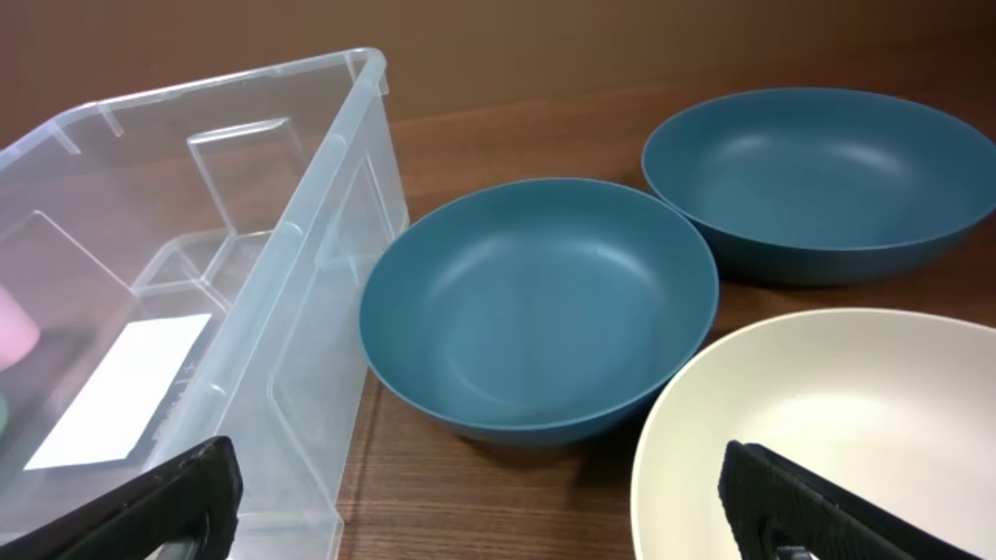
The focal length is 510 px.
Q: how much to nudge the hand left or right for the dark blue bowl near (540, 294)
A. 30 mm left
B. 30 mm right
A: B
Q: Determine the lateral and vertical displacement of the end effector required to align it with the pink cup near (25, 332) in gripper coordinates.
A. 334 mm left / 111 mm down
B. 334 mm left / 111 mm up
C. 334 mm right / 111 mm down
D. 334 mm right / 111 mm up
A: A
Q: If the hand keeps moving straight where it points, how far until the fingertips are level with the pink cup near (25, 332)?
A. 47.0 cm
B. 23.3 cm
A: B
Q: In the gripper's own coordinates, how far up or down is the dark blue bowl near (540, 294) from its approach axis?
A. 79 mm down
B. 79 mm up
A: A
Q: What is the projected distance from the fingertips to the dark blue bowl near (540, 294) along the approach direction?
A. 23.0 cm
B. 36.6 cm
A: A
